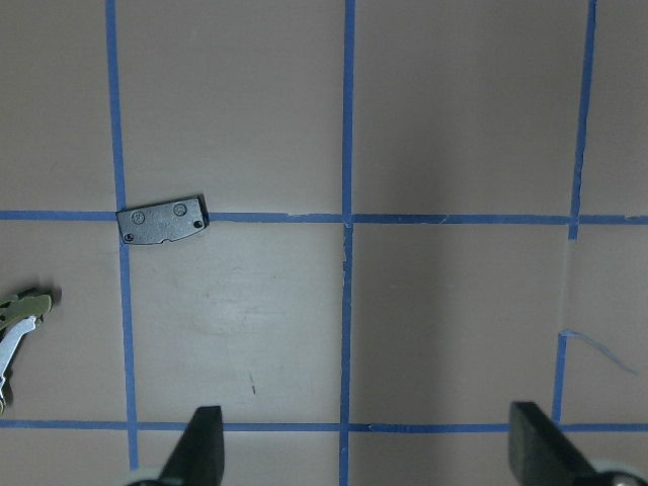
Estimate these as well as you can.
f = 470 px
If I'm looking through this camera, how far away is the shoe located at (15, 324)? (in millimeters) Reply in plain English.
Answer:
Roughly 504mm.
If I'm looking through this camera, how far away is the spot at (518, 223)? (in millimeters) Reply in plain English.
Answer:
About 503mm.
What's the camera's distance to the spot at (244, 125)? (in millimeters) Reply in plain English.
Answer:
The camera is 487mm from the spot at (244, 125).
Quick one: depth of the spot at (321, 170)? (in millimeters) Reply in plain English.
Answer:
It's 494mm away.
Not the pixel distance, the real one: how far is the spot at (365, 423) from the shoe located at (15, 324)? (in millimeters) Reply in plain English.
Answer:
Close to 398mm.
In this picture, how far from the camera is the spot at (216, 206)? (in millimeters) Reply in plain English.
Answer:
Maybe 499mm.
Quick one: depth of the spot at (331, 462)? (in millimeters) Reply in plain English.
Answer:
Approximately 543mm.
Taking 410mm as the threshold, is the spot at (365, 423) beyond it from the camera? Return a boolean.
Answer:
True
